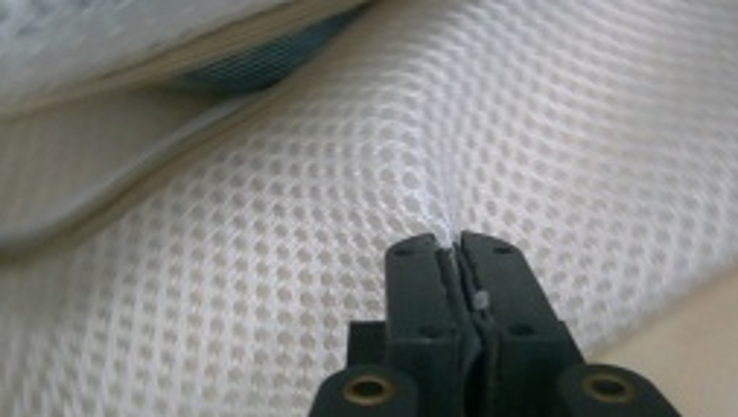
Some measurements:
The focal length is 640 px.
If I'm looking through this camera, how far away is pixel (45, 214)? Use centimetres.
12.0 cm.

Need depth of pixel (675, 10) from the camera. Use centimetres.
14.2 cm.

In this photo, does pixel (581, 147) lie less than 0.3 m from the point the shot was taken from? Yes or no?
Yes.

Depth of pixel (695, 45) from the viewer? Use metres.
0.137 m.

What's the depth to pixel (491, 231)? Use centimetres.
11.3 cm.

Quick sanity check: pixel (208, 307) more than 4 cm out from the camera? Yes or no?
Yes.

